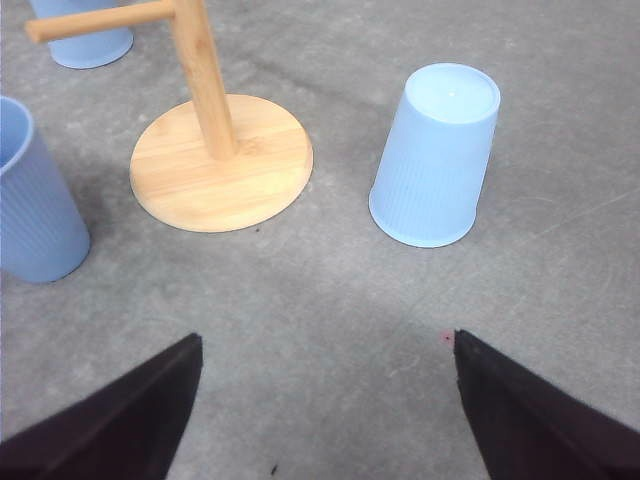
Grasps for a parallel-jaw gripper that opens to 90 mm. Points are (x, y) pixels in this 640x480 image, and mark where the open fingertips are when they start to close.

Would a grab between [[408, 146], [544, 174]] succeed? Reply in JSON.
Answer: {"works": false, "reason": "finger_hits_object"}

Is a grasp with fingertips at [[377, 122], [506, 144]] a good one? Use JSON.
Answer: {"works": true}

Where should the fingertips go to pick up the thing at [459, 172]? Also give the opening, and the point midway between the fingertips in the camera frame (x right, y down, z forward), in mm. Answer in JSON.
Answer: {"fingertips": [[376, 125], [505, 153]], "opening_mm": 83, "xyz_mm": [71, -64, 292]}

